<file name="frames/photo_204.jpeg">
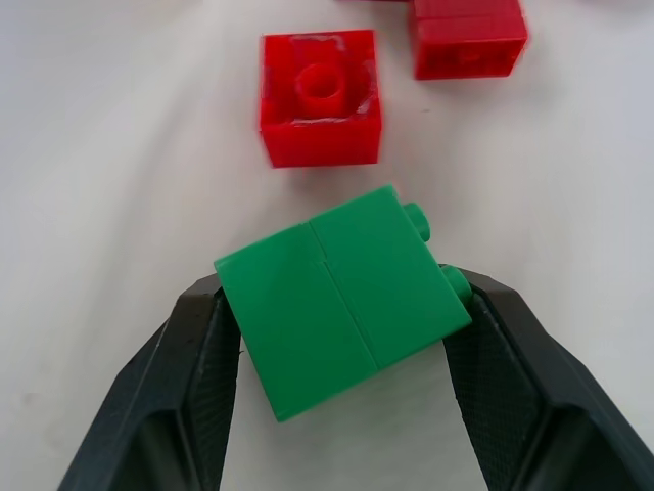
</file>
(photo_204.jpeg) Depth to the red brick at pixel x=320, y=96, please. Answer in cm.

11.0

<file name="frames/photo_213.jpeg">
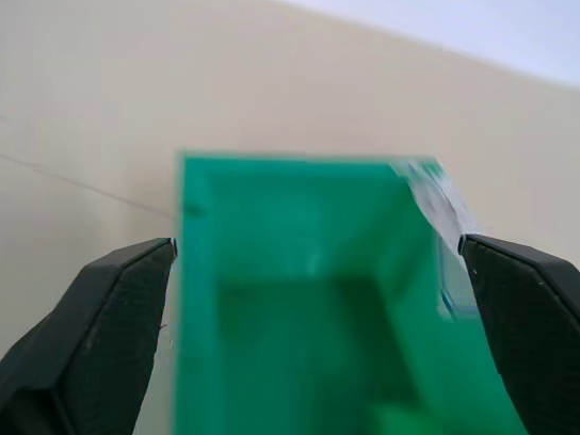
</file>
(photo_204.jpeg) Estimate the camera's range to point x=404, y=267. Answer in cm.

8.1

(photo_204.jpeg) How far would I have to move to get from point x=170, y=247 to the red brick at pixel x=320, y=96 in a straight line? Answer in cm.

6.1

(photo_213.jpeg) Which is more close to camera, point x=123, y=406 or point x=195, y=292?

point x=123, y=406

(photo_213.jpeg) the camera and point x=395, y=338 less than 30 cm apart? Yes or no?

Yes

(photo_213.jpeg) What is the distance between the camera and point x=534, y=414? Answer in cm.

7.1

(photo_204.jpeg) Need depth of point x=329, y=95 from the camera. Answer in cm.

10.9

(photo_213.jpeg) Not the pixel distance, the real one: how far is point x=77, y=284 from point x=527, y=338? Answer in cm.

7.9

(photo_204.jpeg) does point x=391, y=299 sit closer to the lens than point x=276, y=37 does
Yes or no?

Yes

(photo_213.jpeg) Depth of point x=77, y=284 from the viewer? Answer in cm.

7.0

